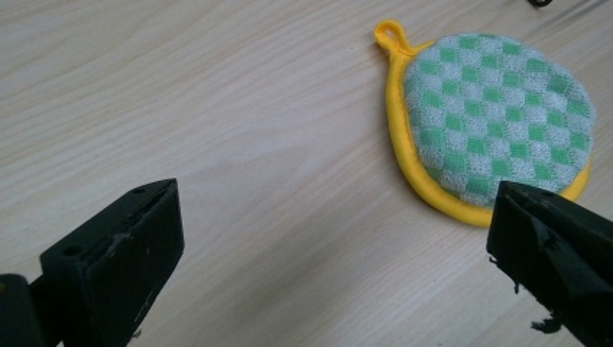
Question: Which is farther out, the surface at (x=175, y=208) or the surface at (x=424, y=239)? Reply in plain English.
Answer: The surface at (x=424, y=239) sits farther back.

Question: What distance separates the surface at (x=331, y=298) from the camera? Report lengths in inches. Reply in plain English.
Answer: 6.3 in from the camera.

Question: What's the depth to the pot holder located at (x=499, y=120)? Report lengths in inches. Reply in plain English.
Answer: Somewhere near 6.6 in.

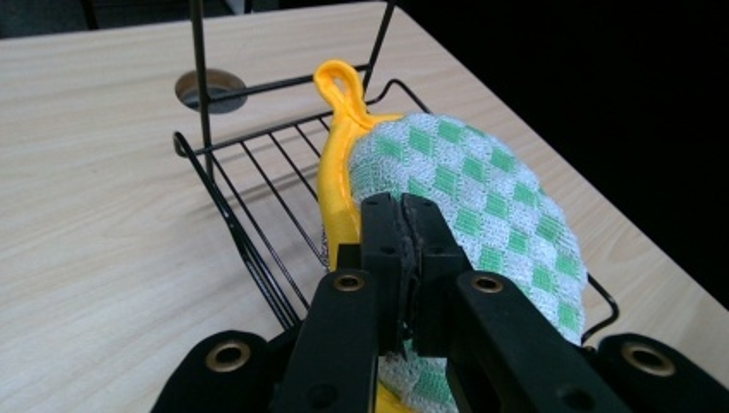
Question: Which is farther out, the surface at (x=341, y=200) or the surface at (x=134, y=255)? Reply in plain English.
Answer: The surface at (x=134, y=255) sits farther back.

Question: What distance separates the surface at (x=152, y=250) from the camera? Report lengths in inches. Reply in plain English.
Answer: 7.6 in from the camera.

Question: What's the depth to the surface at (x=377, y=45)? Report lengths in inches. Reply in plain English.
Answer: Somewhere near 9.3 in.

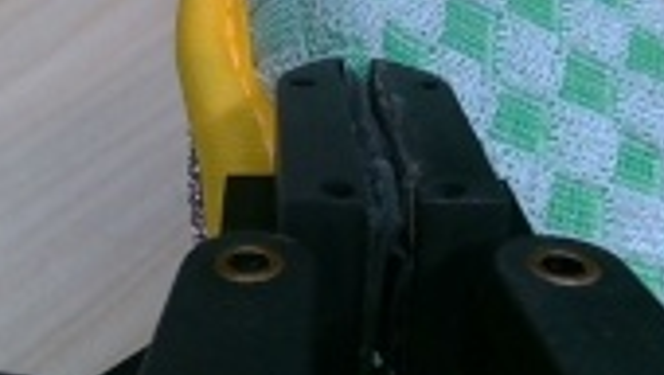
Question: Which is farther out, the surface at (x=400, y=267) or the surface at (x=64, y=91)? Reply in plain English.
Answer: The surface at (x=64, y=91) sits farther back.

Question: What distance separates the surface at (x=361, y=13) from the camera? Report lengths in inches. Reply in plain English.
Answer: 5.1 in from the camera.

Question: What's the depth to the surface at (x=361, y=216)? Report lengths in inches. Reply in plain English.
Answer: Somewhere near 3.2 in.

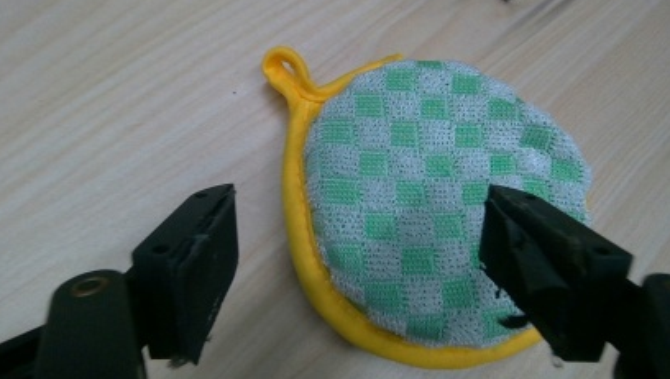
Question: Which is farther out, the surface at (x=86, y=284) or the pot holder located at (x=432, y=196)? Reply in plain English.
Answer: The pot holder located at (x=432, y=196) sits farther back.

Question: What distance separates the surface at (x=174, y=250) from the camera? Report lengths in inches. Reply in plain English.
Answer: 2.6 in from the camera.

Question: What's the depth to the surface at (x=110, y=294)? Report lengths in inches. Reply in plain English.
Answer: Somewhere near 2.3 in.

